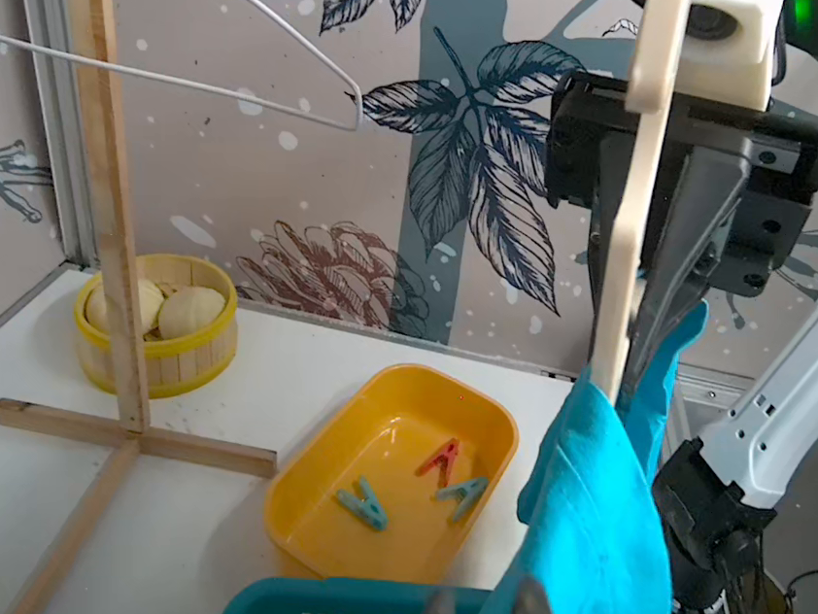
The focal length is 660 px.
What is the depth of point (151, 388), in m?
0.690
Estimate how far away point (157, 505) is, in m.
0.595
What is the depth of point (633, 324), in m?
0.212
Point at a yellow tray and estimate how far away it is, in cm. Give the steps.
Location: (307, 512)
Opposite edges: (309, 438), (470, 536)
Apparent span = sqrt((470 - 309)^2 + (536 - 438)^2) = 188 px
True span: about 17.5 cm
Distance = focal length * true span / apparent span = 660 * 17.5 / 188 = 61.4 cm
